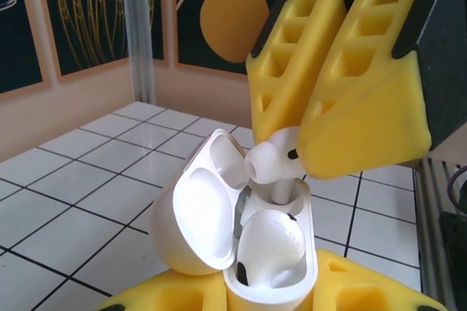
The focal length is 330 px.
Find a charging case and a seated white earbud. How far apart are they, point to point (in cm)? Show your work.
Charging case: pixel (193, 210), depth ≈ 7.3 cm
Seated white earbud: pixel (272, 247), depth ≈ 7.1 cm
Offset in the image plane ≈ 1.9 cm
Depth offset = 7.3 - 7.1 = 0.2 cm
Distance = √(offset in the image plane² + depth offset²) = √(1.9² + 0.2²) = 1.9 cm
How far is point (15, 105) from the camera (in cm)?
59.5
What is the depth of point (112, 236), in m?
0.450
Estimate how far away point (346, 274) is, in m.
0.074
